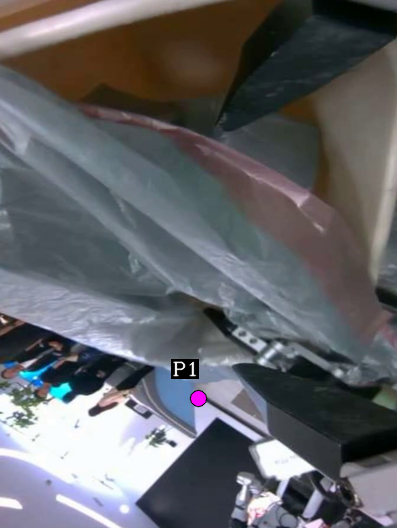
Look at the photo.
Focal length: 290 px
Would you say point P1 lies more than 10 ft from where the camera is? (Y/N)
Y
